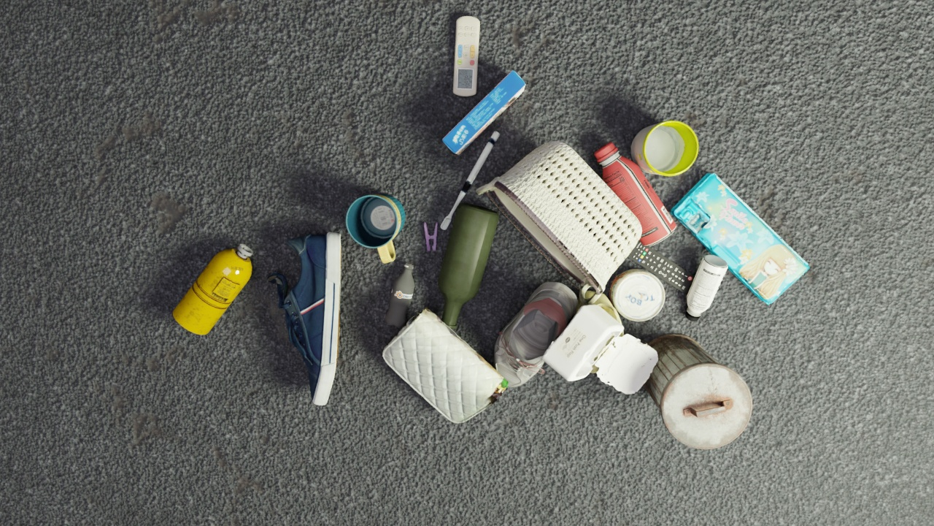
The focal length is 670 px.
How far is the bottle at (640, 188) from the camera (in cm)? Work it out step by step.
Edges: (605, 144), (662, 240)
True span across the view ~ 18.1 cm
Span in the image = sqrt((662 - 605)**2 + (240 - 144)**2) = 112 px
Distance = focal length * true span / span in the image = 670 * 18.1 / 112 = 108.3 cm
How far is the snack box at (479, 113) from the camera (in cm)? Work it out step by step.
Edges: (448, 149), (521, 77)
True span across the view ~ 16.2 cm
Span in the image = sqrt((521 - 448)**2 + (149 - 77)**2) = 103 px
Distance = focal length * true span / span in the image = 670 * 16.2 / 103 = 105.4 cm
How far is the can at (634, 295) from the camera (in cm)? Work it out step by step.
Edges: (608, 295), (666, 295)
True span across the view ~ 9.6 cm
Span in the image = 666 - 608 = 58 px
Distance = focal length * true span / span in the image = 670 * 9.6 / 58 = 110.9 cm
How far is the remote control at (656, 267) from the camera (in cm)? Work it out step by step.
Edges: (634, 248), (689, 286)
True span across the view ~ 11.2 cm
Span in the image = sqrt((689 - 634)**2 + (286 - 248)**2) = 67 px
Distance = focal length * true span / span in the image = 670 * 11.2 / 67 = 112.0 cm
